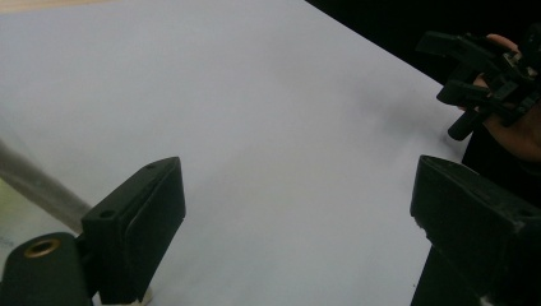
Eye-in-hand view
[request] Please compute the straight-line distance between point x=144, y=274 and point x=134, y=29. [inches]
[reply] 15
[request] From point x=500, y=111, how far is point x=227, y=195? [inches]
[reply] 11
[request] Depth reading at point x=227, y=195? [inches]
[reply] 10
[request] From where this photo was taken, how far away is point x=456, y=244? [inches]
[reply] 3
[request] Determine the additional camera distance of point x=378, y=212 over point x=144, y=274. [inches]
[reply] 8
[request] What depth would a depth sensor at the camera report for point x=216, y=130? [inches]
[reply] 11
